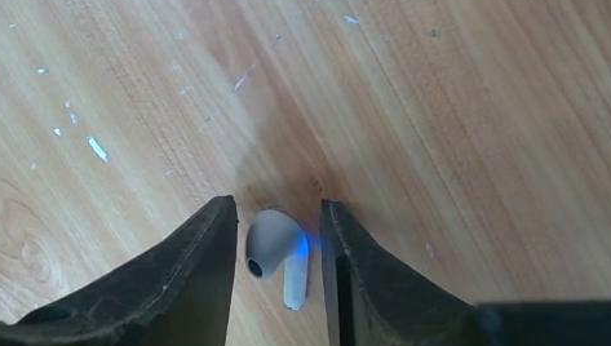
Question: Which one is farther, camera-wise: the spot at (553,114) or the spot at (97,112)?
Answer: spot at (97,112)

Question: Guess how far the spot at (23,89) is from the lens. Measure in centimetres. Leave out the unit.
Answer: 16.0

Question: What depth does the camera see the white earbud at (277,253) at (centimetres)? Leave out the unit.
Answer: 14.9

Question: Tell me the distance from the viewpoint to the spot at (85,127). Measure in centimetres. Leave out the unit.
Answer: 16.0

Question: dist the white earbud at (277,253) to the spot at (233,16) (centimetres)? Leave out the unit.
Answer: 6.3

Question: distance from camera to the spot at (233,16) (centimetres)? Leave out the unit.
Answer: 13.8

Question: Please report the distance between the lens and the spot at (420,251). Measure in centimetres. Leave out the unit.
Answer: 15.1

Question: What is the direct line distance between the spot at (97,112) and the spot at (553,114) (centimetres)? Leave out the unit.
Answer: 12.1

